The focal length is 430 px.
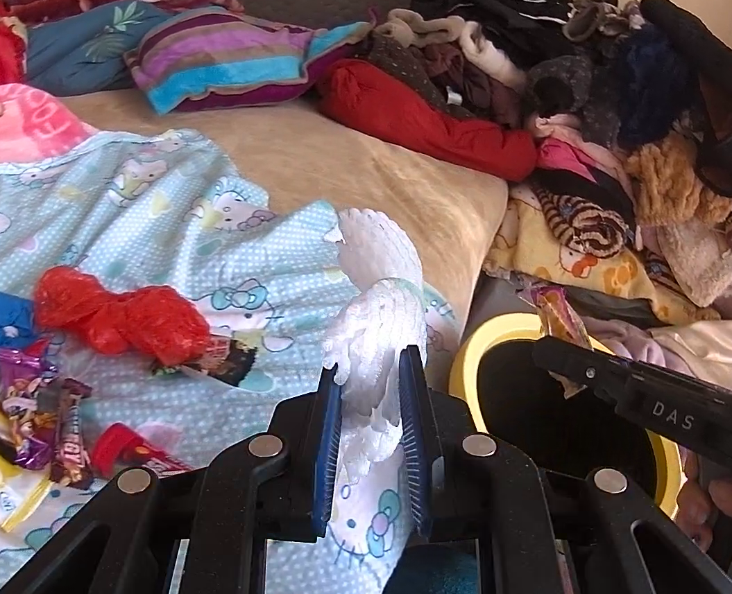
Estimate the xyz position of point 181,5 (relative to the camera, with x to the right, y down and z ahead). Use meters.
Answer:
(-0.582, -0.897, 1.010)

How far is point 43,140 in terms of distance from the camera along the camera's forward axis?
0.43 m

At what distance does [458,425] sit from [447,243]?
513mm

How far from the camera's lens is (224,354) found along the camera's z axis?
28.7 cm

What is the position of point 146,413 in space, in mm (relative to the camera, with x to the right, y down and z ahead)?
(-143, 79, 248)

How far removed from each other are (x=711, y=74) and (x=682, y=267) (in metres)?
0.44

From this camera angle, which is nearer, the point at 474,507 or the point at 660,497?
the point at 474,507

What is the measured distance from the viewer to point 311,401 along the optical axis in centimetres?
9.8

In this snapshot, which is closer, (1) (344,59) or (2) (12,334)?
(2) (12,334)

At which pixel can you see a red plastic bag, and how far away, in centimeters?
(118, 312), 25.1 centimeters

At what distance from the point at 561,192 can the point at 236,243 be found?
0.78 meters

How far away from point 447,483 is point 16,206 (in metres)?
0.48

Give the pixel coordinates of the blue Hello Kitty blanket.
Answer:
[90,212]

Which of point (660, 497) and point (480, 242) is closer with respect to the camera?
point (660, 497)

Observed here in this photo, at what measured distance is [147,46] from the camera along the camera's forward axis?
0.63 metres

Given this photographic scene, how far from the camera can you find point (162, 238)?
1.255ft

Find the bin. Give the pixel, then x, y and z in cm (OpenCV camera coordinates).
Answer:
[489,337], at (11.6, 3.9, 39.2)

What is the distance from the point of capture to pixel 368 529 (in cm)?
25.5

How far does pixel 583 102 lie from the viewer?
0.80m

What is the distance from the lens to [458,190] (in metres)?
0.75
